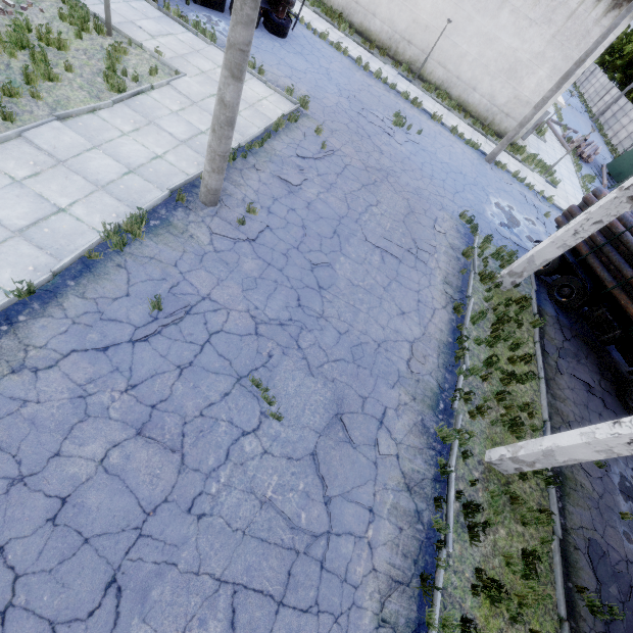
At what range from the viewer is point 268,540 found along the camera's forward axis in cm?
528

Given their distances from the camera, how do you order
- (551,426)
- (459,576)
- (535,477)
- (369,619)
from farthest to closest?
(551,426) > (535,477) > (459,576) > (369,619)

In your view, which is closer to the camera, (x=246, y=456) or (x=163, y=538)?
(x=163, y=538)

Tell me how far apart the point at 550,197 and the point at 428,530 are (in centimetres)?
2125

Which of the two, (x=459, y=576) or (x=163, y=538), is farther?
(x=459, y=576)

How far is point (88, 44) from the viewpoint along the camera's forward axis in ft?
32.1

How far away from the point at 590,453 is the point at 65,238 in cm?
1105

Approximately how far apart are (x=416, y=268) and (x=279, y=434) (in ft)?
23.7

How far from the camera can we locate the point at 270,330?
7.31 m

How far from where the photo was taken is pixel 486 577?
647 centimetres

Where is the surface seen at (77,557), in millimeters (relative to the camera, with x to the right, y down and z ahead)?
(-3168, 3191, 4301)

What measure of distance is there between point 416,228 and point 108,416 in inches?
433

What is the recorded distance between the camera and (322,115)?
13.7 metres

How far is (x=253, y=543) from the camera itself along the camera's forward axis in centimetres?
518

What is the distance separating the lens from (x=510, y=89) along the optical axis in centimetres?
2091

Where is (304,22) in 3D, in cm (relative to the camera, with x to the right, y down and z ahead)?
(-67, -1665, 1845)

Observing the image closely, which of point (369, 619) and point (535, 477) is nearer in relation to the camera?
point (369, 619)

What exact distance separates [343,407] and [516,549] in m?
4.50

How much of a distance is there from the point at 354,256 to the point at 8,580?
915 cm

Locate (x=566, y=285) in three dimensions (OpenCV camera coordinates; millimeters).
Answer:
(10010, -1257, 13204)

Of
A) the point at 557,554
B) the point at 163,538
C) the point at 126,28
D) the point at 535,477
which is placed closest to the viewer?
the point at 163,538

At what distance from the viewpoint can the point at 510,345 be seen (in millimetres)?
10534

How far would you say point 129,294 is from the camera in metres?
6.39
